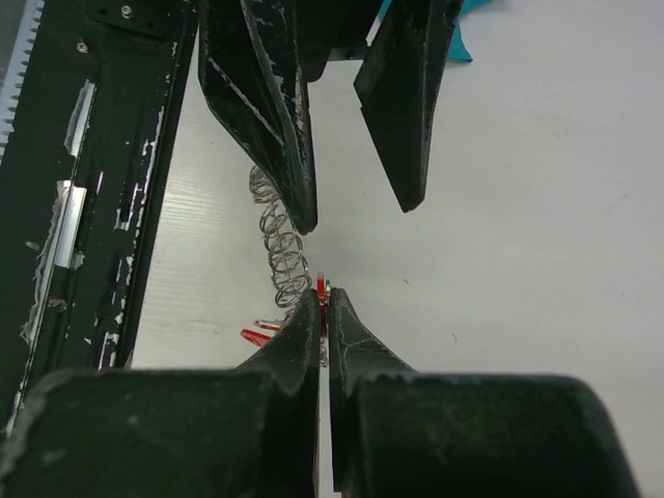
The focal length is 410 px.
Input: Is the surface at (486, 241) less than 70 centimeters out from the lens? Write 1 for yes and 0 for no.
Output: 1
Input: Estimate the distance between the camera and the surface at (352, 261). Give it in centimetres.
Output: 40.7 centimeters
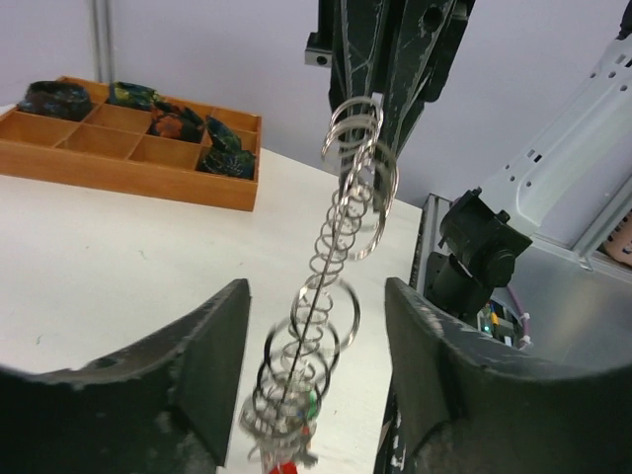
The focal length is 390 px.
Input: Is the surface at (229, 460) less than 68 centimeters out from the lens? Write 1 for yes and 0 for no.
Output: 1
Input: Estimate the distance between the camera and the surface at (190, 212). Give it in centimetres.
Output: 52.6 centimeters
